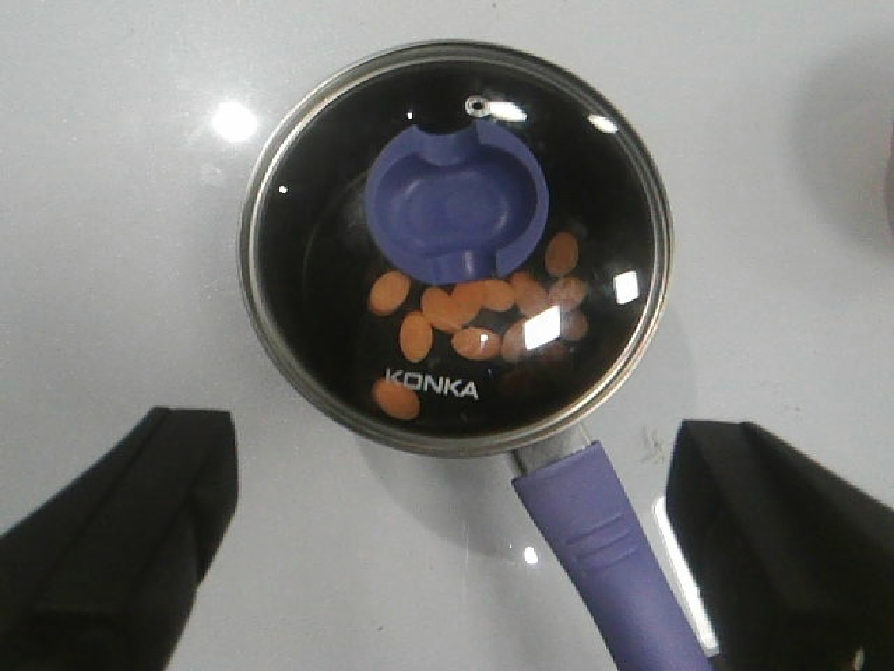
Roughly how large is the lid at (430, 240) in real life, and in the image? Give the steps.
Physical size ≈ 16.6 cm
Edge pixels: (252, 191), (659, 305)
Apparent size = sqrt((659 - 252)^2 + (305 - 191)^2) = 423 px
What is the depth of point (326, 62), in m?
0.378
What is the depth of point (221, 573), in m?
0.335
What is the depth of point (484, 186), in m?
0.228
